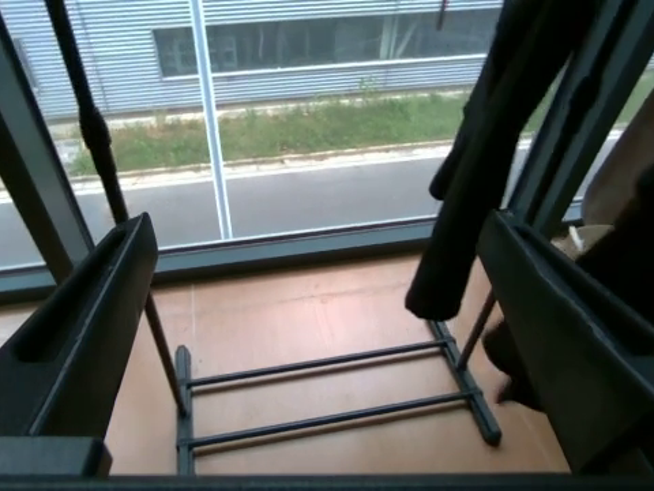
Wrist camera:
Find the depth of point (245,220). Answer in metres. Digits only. 1.450
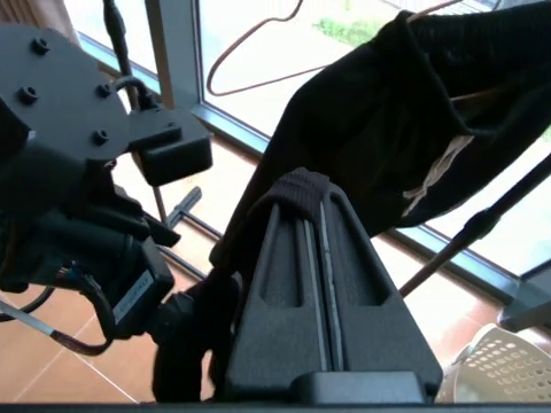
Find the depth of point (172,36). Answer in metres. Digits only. 1.208
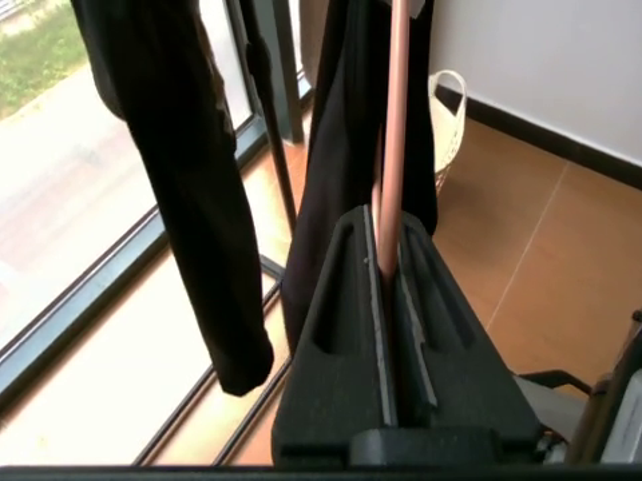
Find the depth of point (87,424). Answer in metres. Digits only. 1.101
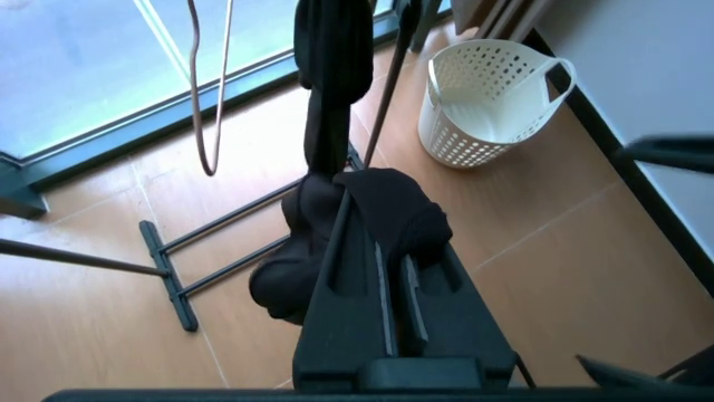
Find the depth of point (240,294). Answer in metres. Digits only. 1.175
